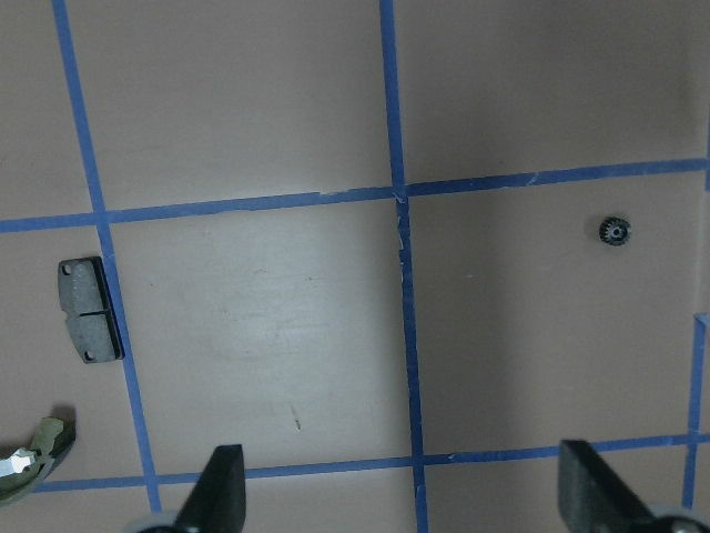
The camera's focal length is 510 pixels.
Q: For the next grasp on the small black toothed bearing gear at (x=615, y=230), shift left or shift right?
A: right
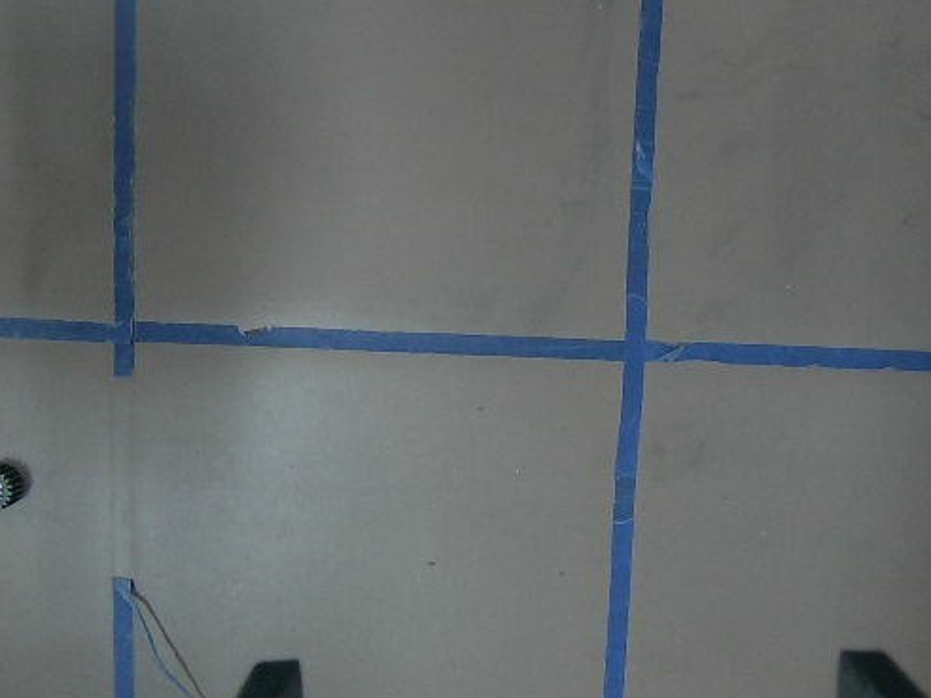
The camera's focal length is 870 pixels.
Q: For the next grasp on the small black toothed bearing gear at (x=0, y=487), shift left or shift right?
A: left
